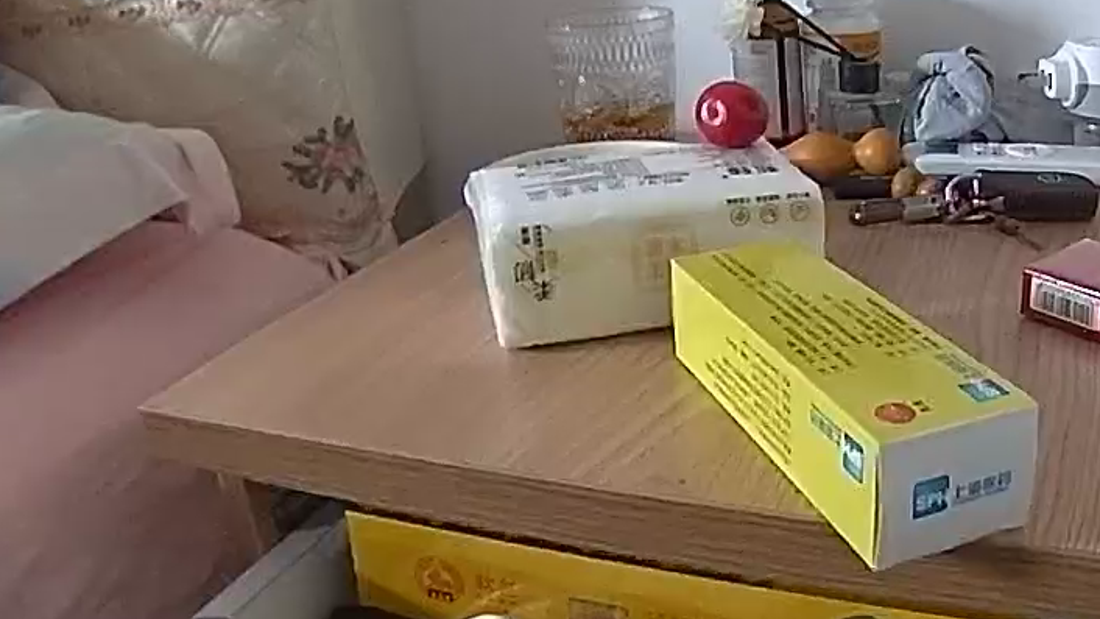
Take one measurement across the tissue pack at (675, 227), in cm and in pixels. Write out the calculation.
Actual size ≈ 14.0 cm
Endpoints: (479, 258), (825, 205)
Size in pixels = sqrt((825 - 479)^2 + (258 - 205)^2) = 350 px
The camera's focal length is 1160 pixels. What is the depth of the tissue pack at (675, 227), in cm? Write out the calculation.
Distance = focal length * actual size / size in pixels = 1160 * 14.0 / 350 = 46.4 cm
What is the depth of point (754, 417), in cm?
37.5
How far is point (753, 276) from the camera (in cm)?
41.1
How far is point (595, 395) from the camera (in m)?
0.428
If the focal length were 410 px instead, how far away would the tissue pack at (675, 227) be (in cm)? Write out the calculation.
Distance = focal length * actual size / size in pixels = 410 * 14.0 / 350 = 16.4 cm
